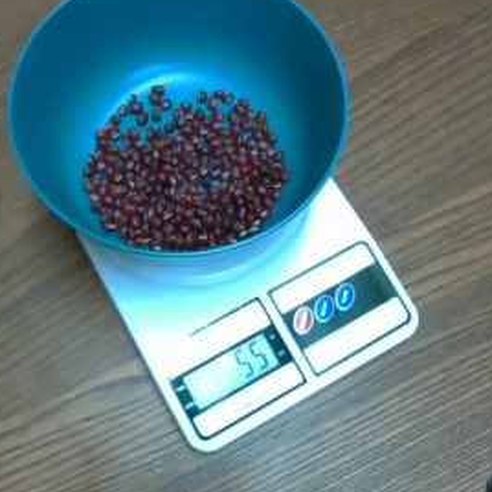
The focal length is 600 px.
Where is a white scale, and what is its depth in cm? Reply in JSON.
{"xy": [257, 320], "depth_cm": 34.1}
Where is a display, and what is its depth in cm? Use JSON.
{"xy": [246, 360], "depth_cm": 33.6}
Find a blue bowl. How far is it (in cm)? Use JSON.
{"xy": [190, 26], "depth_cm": 34.3}
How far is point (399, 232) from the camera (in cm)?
38.1
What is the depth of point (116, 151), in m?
0.345
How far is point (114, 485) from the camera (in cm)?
33.1
